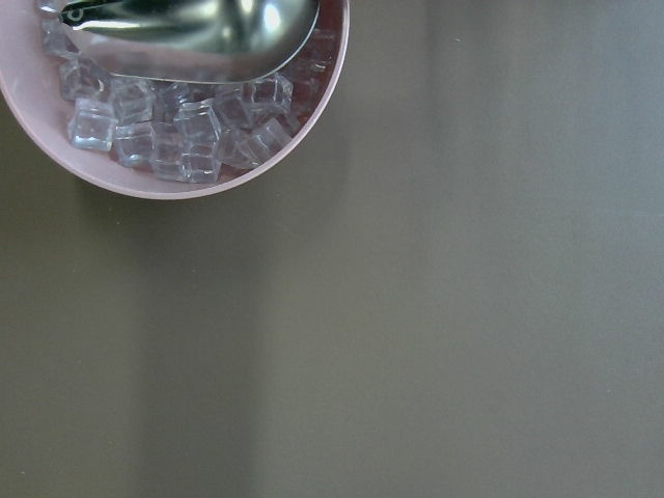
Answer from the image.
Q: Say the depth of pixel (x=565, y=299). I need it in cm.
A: About 36.4cm.
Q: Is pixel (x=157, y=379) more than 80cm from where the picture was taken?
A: no
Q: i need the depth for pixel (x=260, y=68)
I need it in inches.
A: Close to 10.7in.
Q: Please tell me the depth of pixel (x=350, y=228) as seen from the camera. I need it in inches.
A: That's 14.3in.
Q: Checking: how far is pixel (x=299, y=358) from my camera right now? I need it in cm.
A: 36.4cm or so.
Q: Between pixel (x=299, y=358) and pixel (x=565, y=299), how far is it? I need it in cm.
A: About 20.7cm.
